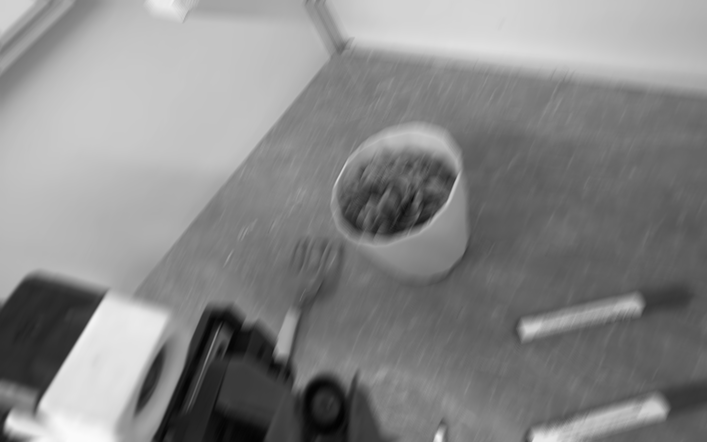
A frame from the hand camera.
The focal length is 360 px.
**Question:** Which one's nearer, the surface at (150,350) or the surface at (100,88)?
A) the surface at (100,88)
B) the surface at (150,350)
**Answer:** B)

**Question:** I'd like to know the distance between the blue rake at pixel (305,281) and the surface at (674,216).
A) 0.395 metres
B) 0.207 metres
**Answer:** A)

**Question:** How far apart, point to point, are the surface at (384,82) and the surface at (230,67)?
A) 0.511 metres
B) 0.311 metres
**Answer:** B)

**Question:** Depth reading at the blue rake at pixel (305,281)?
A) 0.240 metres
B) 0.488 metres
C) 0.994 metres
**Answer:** B)

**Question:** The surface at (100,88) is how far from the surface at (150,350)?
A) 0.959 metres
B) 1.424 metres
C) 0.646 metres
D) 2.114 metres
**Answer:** C)

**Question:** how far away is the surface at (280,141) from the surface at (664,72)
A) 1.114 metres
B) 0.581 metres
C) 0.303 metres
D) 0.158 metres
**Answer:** B)

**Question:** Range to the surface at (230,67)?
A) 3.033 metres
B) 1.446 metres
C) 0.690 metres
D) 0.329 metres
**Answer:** C)

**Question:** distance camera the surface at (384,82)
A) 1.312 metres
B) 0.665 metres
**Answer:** B)

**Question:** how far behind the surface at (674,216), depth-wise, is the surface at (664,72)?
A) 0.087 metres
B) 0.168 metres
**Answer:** A)

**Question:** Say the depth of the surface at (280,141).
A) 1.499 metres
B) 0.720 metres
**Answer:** B)

